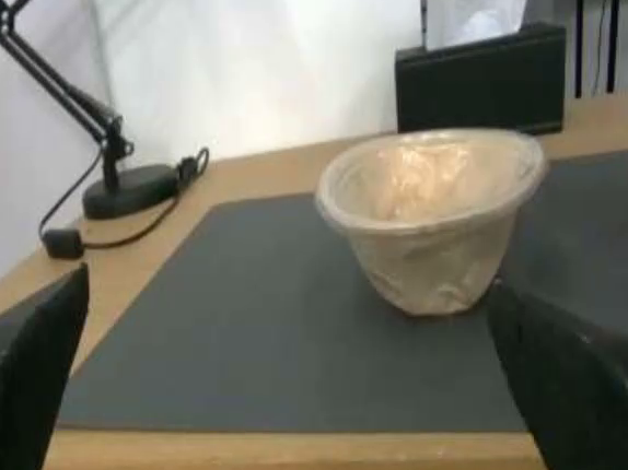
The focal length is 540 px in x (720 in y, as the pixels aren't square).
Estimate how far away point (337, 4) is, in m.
0.82
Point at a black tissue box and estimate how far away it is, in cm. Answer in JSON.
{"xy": [502, 82], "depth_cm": 65.1}
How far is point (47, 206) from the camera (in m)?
1.01
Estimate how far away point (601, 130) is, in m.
0.62
